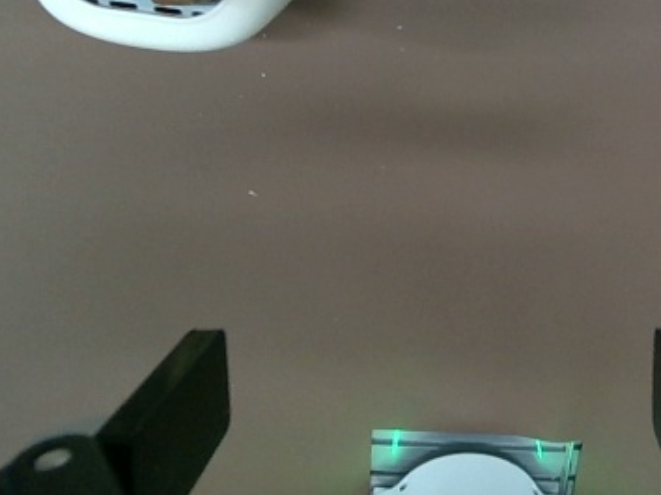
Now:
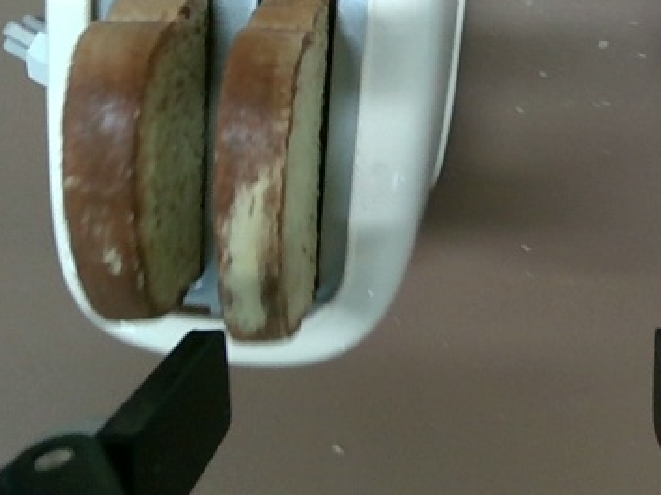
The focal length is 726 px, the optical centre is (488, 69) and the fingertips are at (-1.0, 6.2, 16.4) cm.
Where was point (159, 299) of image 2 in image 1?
out of view
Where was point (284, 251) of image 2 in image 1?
out of view
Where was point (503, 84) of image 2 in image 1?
out of view
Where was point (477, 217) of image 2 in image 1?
[360, 3]
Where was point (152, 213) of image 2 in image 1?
out of view
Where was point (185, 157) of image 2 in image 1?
out of view
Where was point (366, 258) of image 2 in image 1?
out of view
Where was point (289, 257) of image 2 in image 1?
out of view
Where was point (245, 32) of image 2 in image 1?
out of view
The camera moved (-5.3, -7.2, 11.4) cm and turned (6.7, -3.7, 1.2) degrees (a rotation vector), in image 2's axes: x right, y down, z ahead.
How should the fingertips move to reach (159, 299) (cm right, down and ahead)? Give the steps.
In image 1: out of view, so can't triangulate
Estimated depth ≈ 21.5 cm
Right of the camera = (x - centre x) * depth / focal length = (159 - 488) * 21.5 / 726 = -9.7 cm
Down from the camera = (y - centre y) * depth / focal length = (299 - 69) * 21.5 / 726 = 6.8 cm
From the fingertips = (right, down, depth) - fingertips = (-9.7, 6.8, 21.5) - (-1.0, 6.2, 16.4) = (-8.7, 0.6, 5.1) cm
Between the fingers? no
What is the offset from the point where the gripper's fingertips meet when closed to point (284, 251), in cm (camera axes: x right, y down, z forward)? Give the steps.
In image 1: out of view, so can't triangulate
Estimated depth ≈ 20.1 cm
Right of the camera = (x - centre x) * depth / focal length = (284 - 488) * 20.1 / 726 = -5.6 cm
Down from the camera = (y - centre y) * depth / focal length = (251 - 69) * 20.1 / 726 = 5.0 cm
From the fingertips = (right, down, depth) - fingertips = (-5.6, 5.0, 20.1) - (-1.0, 6.2, 16.4) = (-4.6, -1.2, 3.7) cm
Between the fingers? no
